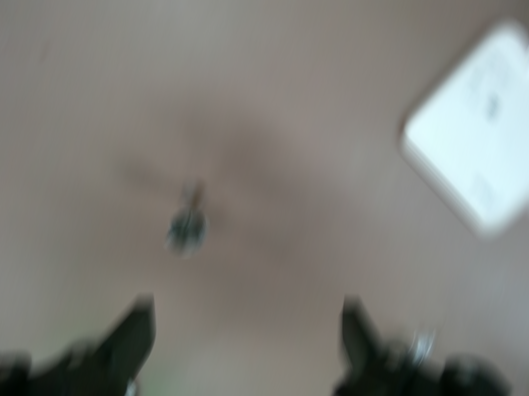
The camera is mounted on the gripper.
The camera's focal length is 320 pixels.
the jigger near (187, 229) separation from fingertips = 25.2 cm.
